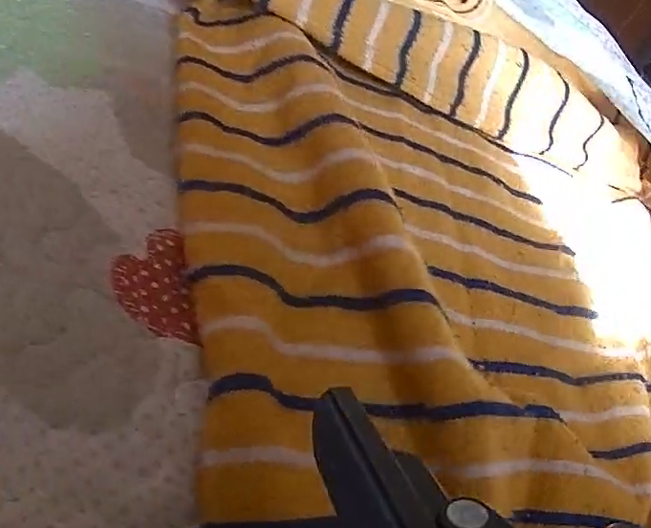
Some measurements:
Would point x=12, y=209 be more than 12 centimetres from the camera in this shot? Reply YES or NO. YES
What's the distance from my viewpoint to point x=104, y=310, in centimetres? About 16.9 centimetres
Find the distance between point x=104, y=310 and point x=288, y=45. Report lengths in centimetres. About 16.7 centimetres
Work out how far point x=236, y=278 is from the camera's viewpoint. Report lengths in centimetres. About 19.2 centimetres
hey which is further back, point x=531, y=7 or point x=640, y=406 Point x=531, y=7
